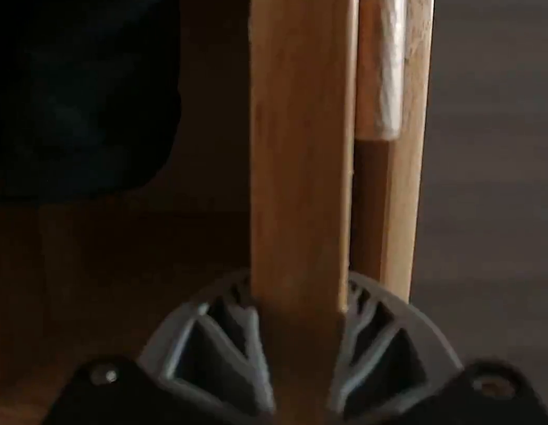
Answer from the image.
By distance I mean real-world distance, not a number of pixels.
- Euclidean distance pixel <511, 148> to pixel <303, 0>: 1140 millimeters.
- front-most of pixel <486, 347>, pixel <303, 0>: Pixel <303, 0>.
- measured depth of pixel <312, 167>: 99 millimeters.
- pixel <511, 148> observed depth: 1094 millimeters.
